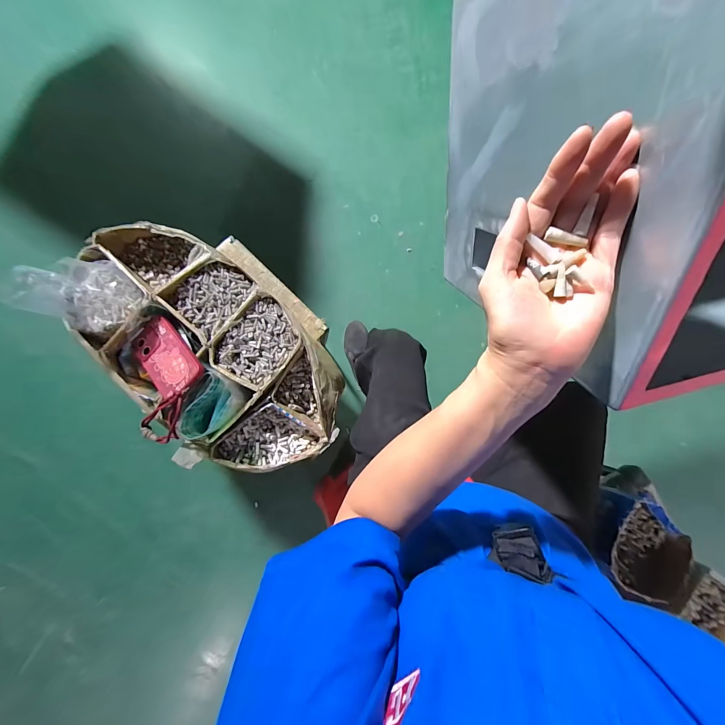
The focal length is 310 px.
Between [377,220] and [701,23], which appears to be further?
[377,220]

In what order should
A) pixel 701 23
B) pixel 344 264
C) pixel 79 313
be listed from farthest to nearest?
pixel 344 264
pixel 79 313
pixel 701 23

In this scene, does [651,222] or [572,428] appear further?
[572,428]

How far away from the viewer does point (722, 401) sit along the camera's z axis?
4.020 feet

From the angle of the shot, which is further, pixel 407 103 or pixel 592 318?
pixel 407 103

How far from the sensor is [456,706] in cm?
15.9

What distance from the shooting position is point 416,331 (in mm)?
1078

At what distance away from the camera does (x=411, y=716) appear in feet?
0.510

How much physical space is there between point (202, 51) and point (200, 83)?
4.16 inches

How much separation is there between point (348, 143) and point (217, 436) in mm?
1181

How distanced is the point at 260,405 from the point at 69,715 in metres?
1.047

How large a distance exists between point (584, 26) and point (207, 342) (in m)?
0.578

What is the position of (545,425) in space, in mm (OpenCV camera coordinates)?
(330, 114, 566)

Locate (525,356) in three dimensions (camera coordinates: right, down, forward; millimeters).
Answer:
(105, -4, 203)

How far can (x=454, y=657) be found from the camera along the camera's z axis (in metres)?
0.179

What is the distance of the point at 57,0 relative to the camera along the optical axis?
98.3cm

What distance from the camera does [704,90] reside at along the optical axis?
154mm

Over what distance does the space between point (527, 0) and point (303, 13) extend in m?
1.442

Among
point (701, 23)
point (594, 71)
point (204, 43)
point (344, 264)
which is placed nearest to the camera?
point (701, 23)

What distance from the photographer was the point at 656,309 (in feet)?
0.652

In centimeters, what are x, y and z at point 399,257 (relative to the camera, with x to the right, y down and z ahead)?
(13.2, -37.4, 111.4)

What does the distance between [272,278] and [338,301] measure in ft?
1.196

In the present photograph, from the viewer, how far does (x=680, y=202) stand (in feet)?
0.570
